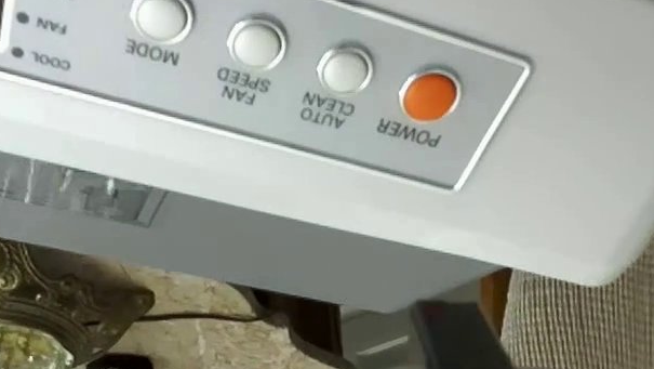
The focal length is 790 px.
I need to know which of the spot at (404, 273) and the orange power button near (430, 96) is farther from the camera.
the spot at (404, 273)
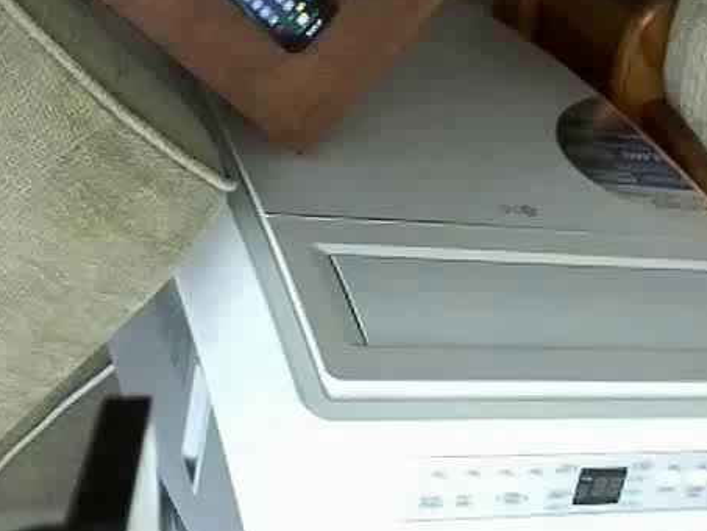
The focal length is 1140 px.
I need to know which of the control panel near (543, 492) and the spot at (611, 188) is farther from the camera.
the spot at (611, 188)
